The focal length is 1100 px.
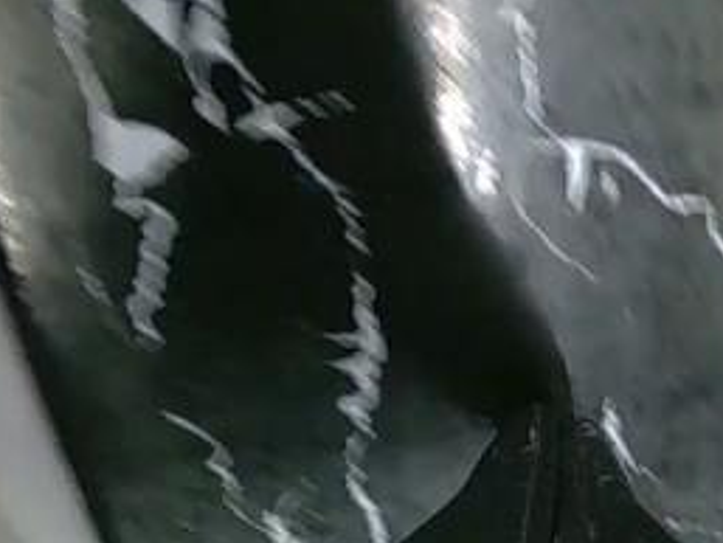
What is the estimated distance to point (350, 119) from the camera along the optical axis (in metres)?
0.13

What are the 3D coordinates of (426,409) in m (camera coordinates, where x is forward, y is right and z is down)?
(0.149, 0.009, 0.019)

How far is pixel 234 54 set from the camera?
0.12m

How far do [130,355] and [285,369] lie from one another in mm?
19

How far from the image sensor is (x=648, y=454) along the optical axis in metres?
0.16

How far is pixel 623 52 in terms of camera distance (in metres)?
0.13

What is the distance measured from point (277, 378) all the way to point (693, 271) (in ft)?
0.19

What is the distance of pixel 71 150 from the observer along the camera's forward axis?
128mm

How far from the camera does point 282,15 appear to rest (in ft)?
0.41

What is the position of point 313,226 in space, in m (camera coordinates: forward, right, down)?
(0.136, -0.005, -0.005)

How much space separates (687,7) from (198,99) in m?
0.06

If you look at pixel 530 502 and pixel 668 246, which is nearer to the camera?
pixel 530 502

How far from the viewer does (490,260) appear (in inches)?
5.53

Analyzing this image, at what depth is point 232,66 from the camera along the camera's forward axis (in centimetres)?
12.6

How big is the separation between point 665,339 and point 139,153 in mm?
73

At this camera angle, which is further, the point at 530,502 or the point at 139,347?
the point at 139,347

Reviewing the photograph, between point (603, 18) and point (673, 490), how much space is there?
75 millimetres

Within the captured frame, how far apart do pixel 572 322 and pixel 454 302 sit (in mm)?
17

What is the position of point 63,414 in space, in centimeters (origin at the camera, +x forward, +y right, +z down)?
(14.3, -3.6, 1.8)

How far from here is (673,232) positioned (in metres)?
0.14
